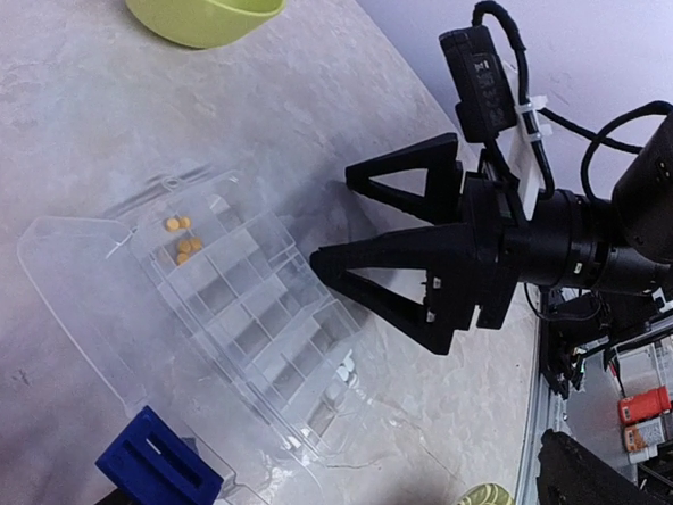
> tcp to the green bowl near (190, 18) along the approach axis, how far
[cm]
15.1 cm
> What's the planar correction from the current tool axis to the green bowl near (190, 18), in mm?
94 mm left and 129 mm up
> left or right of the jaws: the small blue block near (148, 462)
left
